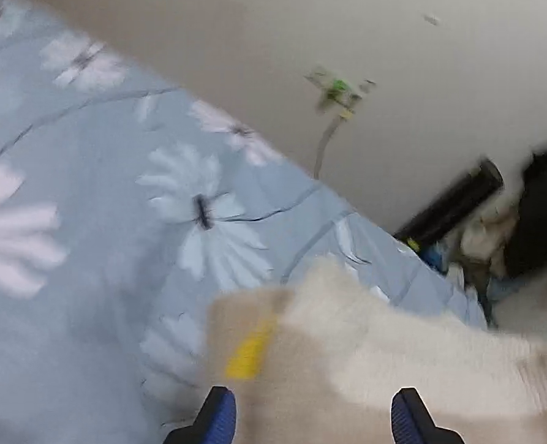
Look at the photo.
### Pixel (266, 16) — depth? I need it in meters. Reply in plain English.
It's 1.36 m away.

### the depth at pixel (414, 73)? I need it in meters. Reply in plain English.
Close to 1.36 m.

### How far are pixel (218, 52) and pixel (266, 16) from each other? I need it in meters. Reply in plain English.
Somewhere around 0.25 m.

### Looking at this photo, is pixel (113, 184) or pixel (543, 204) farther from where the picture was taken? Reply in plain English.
Pixel (543, 204).

